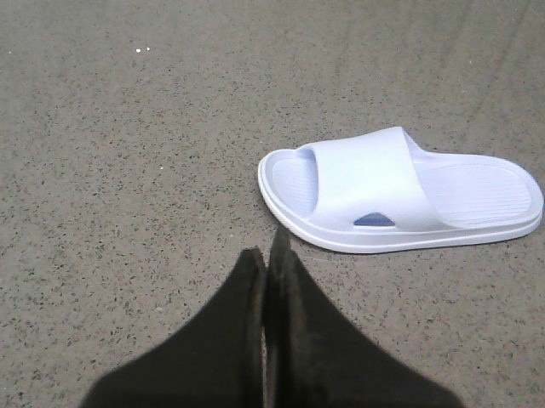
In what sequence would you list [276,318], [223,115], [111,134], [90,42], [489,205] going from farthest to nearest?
1. [90,42]
2. [223,115]
3. [111,134]
4. [489,205]
5. [276,318]

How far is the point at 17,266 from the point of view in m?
0.310

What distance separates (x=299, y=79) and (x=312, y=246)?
0.767 feet

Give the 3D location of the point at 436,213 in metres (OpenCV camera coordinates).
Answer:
(0.120, 0.021, 0.308)

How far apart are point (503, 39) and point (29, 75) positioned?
605 millimetres

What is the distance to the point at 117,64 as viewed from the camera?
19.48 inches

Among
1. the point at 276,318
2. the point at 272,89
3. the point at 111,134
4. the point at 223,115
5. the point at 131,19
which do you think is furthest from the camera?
the point at 131,19

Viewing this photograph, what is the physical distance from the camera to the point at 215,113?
442 millimetres

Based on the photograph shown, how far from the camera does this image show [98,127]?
41.7cm

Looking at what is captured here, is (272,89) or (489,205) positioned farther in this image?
(272,89)

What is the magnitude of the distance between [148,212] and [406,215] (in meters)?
0.207

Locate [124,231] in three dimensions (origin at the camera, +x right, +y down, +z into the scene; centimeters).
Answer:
(-11.8, 3.7, 33.4)

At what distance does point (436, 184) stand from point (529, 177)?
8.3 centimetres

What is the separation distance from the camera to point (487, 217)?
1.092 ft

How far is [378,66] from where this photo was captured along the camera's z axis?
1.703 ft

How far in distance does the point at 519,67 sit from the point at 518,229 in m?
0.293

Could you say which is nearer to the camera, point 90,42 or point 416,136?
point 416,136

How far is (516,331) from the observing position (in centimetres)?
29.3

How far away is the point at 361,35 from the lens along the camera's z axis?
571 mm

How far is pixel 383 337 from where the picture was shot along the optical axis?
0.286 metres

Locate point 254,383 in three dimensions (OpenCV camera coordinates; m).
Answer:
(-0.003, 0.033, 0.070)

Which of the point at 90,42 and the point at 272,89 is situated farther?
the point at 90,42

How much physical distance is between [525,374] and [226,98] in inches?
14.22
